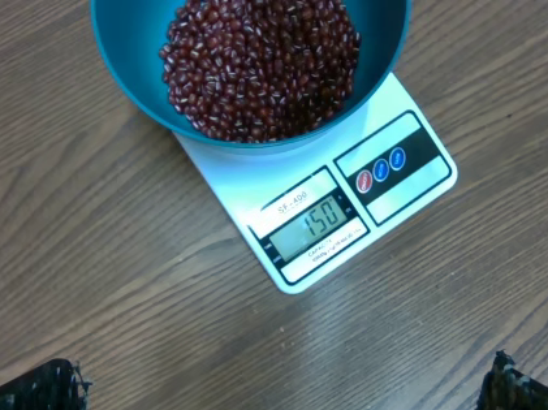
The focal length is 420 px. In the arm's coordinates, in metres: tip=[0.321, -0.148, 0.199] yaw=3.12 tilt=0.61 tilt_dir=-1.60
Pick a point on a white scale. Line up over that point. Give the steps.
White scale: at (316, 197)
Spot straight below the gripper: (281, 328)
Offset right in the image: about 0.023 m
Offset up in the image: about 0.090 m
Image right, in the arm's axes = (cos(yaw), sin(yaw)) = (cos(3.12), sin(3.12)) = (-1.000, 0.022)
Image up, in the arm's axes = (-sin(yaw), cos(yaw)) = (-0.022, -1.000)
Move = offset right * image right + offset up * image up = 0.023 * (-1.000, 0.022) + 0.090 * (-0.022, -1.000) = (-0.025, -0.089) m
Target = tip + move = (0.321, -0.148) + (-0.025, -0.089) = (0.296, -0.237) m
Length of the move = sqrt((-0.025)^2 + (-0.089)^2) = 0.092 m
Lined up before the move (within 0.02 m)? 0.092 >= 0.02, so no
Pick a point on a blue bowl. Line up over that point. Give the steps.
Blue bowl: at (132, 21)
Spot straight below the gripper: (281, 328)
Offset right in the image: about -0.091 m
Offset up in the image: about 0.181 m
Image right, in the arm's axes = (cos(yaw), sin(yaw)) = (cos(3.12), sin(3.12)) = (-1.000, 0.022)
Image up, in the arm's axes = (-sin(yaw), cos(yaw)) = (-0.022, -1.000)
Move = offset right * image right + offset up * image up = -0.091 * (-1.000, 0.022) + 0.181 * (-0.022, -1.000) = (0.087, -0.183) m
Target = tip + move = (0.321, -0.148) + (0.087, -0.183) = (0.408, -0.331) m
Length of the move = sqrt(0.087^2 + (-0.183)^2) = 0.203 m
Lined up before the move (within 0.02 m)? 0.203 >= 0.02, so no
